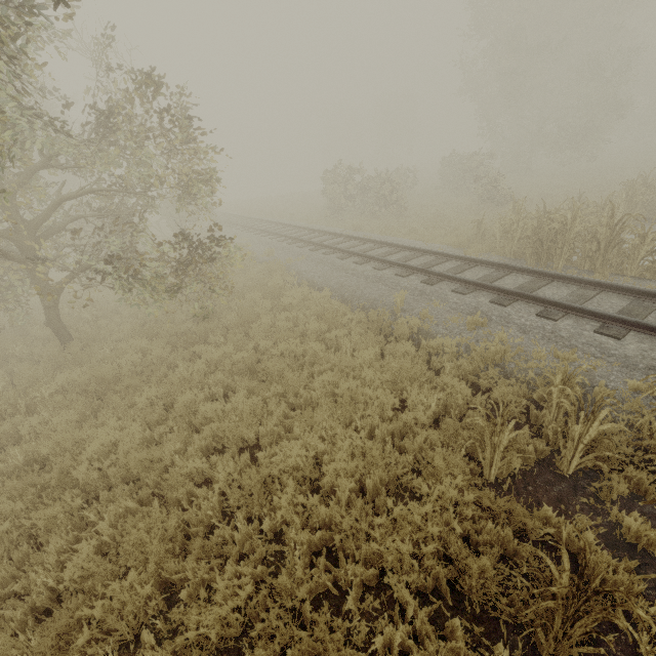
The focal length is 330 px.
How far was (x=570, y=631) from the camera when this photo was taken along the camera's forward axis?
254cm

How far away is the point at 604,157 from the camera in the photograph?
33281 millimetres

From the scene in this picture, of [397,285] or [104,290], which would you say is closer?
[397,285]

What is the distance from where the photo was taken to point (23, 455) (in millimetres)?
5461

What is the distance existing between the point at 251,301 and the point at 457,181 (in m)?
20.2

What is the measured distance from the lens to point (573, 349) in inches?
222

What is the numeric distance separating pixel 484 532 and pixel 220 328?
742cm

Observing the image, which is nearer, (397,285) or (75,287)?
(397,285)

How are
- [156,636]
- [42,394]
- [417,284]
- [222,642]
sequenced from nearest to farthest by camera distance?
[222,642], [156,636], [42,394], [417,284]

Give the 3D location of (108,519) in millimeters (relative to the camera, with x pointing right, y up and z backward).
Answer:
(-2872, -2497, -4285)

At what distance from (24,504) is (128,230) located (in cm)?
943

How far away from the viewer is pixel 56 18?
4.55 metres

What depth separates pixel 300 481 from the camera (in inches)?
179

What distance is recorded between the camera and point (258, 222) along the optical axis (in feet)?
71.5

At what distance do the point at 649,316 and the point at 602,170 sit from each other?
2598 cm

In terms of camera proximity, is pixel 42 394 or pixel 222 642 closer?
pixel 222 642

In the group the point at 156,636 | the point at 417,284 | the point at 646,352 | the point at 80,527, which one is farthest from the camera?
the point at 417,284

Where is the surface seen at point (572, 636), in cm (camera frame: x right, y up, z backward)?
(189, -239, -254)

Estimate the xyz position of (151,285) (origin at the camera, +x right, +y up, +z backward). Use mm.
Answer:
(-3887, 935, -7211)

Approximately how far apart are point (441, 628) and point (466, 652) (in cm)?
36

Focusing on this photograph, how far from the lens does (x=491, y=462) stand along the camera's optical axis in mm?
4352

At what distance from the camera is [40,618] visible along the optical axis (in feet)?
12.1
